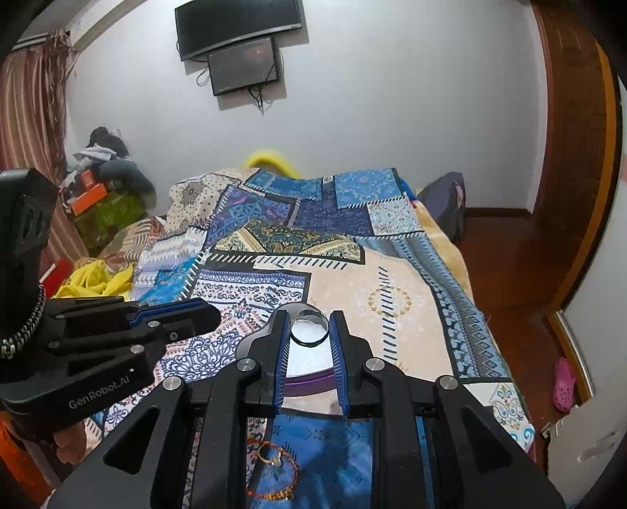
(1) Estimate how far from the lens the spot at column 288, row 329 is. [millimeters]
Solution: Roughly 106 millimeters from the viewpoint.
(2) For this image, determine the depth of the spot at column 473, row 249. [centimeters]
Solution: 123.5 centimeters from the camera.
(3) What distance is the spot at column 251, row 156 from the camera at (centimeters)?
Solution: 137.2 centimeters.
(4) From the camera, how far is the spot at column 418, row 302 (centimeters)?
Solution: I'd estimate 27.0 centimeters.
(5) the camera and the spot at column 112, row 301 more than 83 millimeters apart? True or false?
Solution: true
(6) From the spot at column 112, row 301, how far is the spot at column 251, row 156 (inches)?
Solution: 56.0 inches
